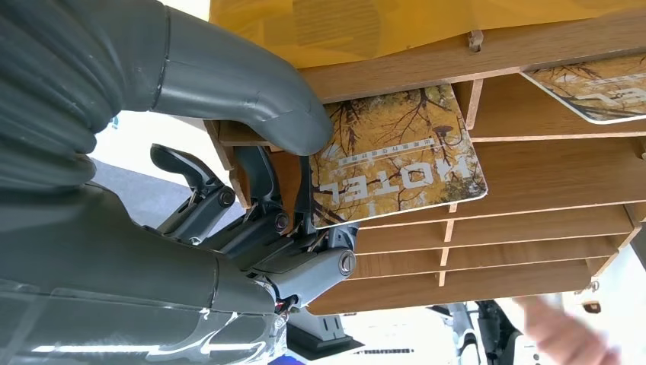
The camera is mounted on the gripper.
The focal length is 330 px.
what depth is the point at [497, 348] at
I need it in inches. 66
